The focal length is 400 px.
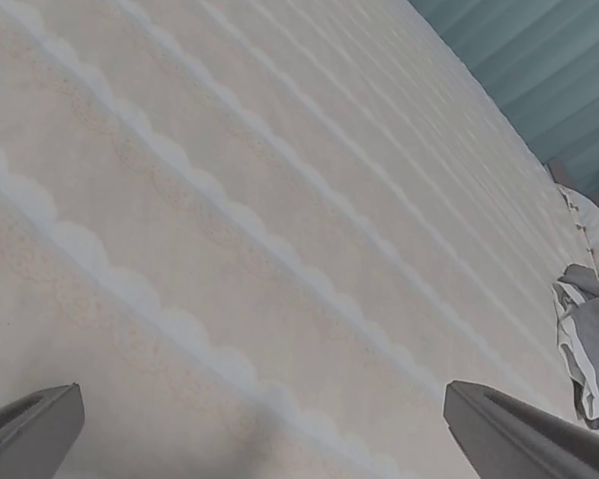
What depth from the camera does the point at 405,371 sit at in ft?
0.854

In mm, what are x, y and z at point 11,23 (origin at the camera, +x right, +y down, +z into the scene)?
(-152, -112, 157)

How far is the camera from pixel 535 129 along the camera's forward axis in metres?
1.491

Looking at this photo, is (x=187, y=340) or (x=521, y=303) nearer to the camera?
(x=187, y=340)

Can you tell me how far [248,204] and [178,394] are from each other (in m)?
0.113

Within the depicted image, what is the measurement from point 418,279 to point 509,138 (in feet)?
2.893

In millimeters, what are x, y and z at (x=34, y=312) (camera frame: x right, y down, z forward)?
(-96, 29, 126)

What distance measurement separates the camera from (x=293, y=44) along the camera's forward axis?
356 mm

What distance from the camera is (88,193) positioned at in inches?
6.28

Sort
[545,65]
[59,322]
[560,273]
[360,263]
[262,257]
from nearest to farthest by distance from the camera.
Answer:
[59,322]
[262,257]
[360,263]
[560,273]
[545,65]

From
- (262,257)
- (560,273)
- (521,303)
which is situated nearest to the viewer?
(262,257)

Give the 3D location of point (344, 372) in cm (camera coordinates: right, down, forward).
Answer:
(2.6, 7.6, 22.2)

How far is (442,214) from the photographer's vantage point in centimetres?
41.5

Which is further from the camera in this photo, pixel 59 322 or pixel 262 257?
pixel 262 257

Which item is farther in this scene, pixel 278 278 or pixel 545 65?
pixel 545 65

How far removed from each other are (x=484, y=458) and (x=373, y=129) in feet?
1.149

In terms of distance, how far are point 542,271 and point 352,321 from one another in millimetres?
545

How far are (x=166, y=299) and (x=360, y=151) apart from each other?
23.6 centimetres

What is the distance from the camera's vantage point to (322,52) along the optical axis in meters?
0.393

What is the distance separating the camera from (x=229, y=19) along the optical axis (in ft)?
0.981

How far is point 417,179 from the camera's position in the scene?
0.409 metres

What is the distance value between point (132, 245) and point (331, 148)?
0.643ft

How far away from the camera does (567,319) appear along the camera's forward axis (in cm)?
56.0
